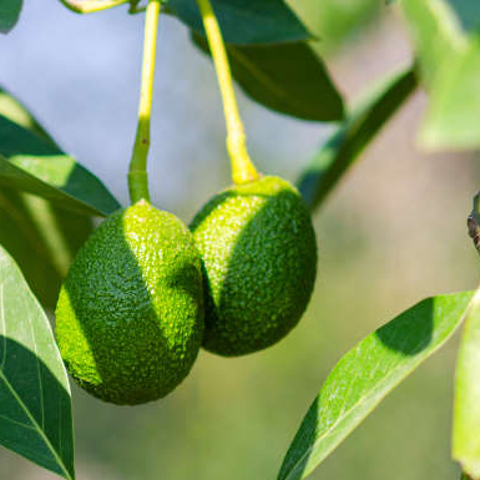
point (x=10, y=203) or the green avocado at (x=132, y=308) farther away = point (x=10, y=203)
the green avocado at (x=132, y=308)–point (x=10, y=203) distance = 19.1 centimeters
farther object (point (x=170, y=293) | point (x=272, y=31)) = point (x=272, y=31)
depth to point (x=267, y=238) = 66.1 centimeters
